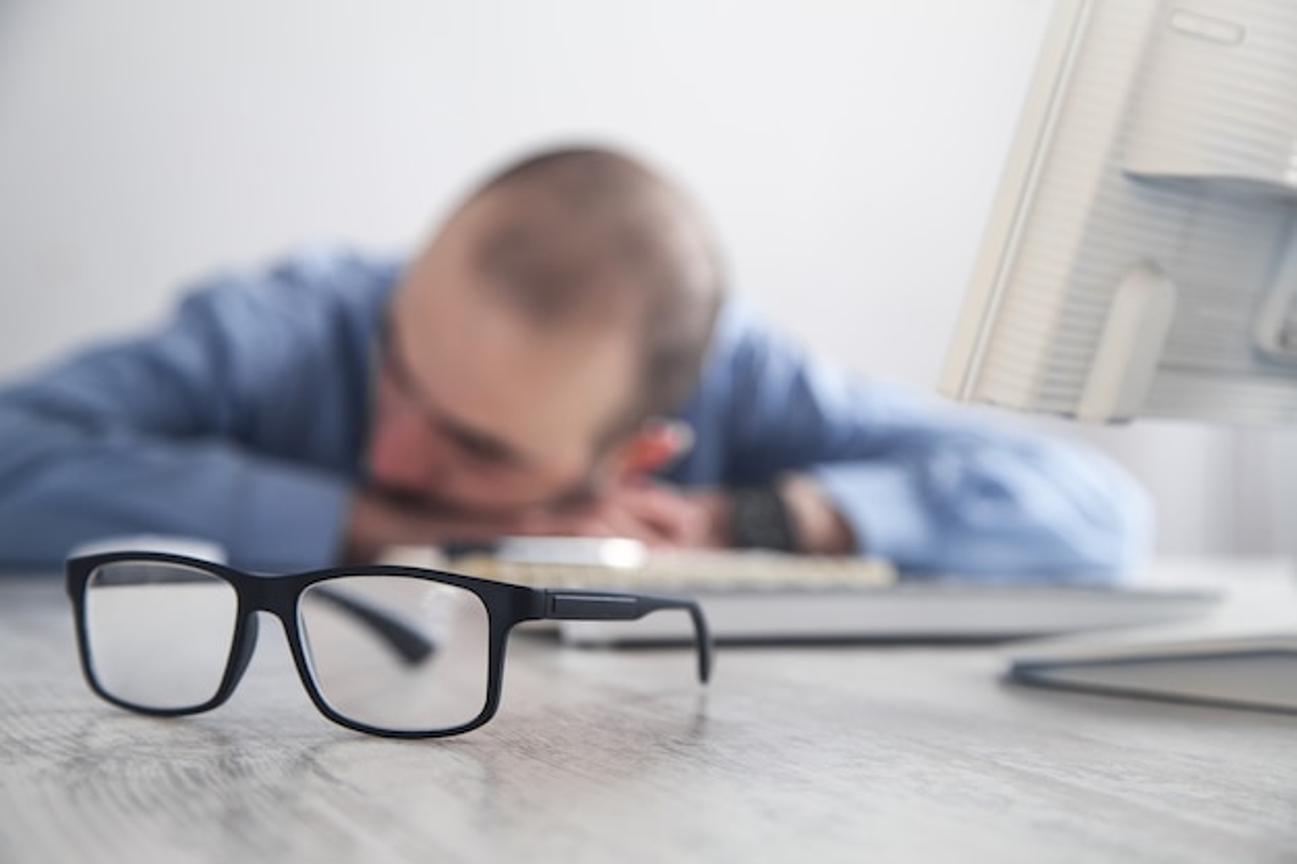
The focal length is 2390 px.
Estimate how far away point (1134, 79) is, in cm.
64.0
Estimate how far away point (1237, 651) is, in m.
0.676
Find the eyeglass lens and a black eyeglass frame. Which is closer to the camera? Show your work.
Eyeglass lens: pixel (390, 670), depth ≈ 70.3 cm
Black eyeglass frame: pixel (297, 583), depth ≈ 58.2 cm
Compare the depths: 58.2 < 70.3
Answer: black eyeglass frame
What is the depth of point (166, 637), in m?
0.648
